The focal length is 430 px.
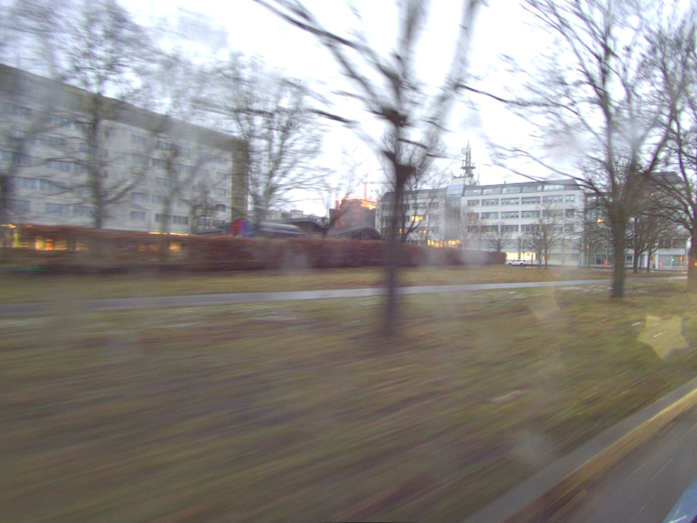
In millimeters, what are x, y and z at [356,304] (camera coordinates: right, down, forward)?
(211, 1066, 11210)

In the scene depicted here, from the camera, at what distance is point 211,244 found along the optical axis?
72.5ft

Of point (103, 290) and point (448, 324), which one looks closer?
point (448, 324)

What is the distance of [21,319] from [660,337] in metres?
11.1

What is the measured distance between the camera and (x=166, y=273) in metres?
20.0

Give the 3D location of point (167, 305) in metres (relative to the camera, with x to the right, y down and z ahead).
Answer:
(-4.05, 0.95, 9.96)

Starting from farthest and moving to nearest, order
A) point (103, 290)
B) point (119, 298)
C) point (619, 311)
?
1. point (103, 290)
2. point (119, 298)
3. point (619, 311)

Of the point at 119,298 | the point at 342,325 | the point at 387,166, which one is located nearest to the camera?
the point at 387,166

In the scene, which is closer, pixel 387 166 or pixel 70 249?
pixel 387 166

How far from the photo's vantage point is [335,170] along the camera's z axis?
28.3 m

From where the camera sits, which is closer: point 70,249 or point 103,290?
point 103,290

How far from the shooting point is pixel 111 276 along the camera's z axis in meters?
17.8

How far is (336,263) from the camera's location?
1205 inches

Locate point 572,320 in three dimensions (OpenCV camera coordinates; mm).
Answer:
(4850, 1224, 9122)

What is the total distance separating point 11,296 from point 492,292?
1430 cm

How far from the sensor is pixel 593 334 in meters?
7.58

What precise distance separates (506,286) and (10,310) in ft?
55.1

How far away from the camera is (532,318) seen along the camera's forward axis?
30.2 ft

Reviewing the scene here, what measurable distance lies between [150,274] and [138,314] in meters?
11.4

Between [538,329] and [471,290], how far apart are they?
8059 mm

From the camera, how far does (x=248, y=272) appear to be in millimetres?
23539

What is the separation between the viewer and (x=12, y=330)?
7.10 meters

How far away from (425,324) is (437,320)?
65 cm
